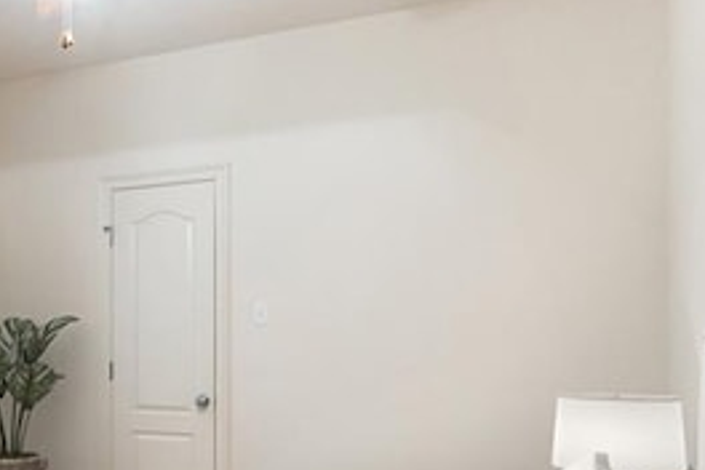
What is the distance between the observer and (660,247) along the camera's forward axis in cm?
395

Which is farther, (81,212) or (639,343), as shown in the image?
(81,212)

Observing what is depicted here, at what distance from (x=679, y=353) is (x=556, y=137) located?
1.12m

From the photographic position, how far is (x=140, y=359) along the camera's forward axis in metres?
4.50

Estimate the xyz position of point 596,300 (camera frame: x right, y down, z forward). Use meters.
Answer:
(1.05, 0.31, 3.98)

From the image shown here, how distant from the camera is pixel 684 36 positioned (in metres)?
3.62

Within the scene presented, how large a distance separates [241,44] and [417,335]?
178 centimetres

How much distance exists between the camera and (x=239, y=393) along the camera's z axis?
4328mm

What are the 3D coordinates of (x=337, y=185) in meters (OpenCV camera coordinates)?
(-0.10, -0.24, 4.34)

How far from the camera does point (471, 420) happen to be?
402 cm

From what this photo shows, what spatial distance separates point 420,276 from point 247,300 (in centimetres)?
91

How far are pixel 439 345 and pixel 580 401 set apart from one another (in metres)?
1.16

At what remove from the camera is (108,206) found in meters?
4.64

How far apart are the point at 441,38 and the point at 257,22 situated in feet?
2.93

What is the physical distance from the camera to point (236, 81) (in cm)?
453

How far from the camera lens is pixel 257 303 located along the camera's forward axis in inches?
172

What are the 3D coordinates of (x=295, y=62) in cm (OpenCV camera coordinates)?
(-32, -86, 446)

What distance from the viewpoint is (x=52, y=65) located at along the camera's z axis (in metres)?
4.70

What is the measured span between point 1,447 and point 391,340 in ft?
7.27
